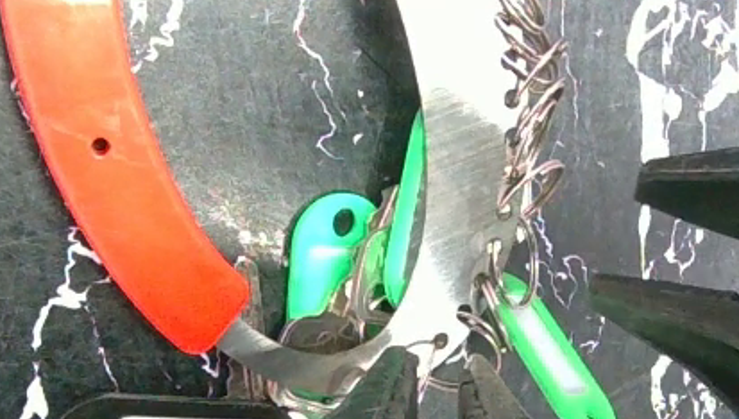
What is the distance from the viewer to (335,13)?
158 millimetres

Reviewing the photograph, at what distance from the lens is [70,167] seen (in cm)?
13.1

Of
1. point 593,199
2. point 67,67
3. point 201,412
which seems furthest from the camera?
point 593,199

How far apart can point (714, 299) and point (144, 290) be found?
10.2 cm

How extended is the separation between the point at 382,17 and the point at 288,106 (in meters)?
0.028

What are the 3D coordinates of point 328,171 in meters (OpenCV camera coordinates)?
(-0.008, -0.008, 0.162)

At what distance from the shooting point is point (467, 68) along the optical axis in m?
0.159

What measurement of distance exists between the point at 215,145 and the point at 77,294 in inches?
1.43

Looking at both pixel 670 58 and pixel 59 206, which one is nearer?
pixel 59 206

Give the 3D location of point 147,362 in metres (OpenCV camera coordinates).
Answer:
(-0.042, 0.029, 0.149)

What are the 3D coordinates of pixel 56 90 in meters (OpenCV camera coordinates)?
(-0.049, -0.019, 0.130)

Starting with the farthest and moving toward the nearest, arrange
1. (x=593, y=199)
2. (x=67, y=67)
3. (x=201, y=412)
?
(x=593, y=199) → (x=201, y=412) → (x=67, y=67)

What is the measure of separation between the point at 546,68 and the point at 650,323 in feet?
0.199

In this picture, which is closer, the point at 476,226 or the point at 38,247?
the point at 38,247

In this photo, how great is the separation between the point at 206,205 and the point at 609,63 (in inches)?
4.33

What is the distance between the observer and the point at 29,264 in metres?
0.137

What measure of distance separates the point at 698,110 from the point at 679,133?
0.010m

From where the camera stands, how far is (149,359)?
14.9 centimetres

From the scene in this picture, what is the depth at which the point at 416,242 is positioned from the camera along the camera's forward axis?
16.1cm

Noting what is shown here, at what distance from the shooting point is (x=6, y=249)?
134mm

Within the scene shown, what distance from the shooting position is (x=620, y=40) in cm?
19.8

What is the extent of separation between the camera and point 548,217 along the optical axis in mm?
195
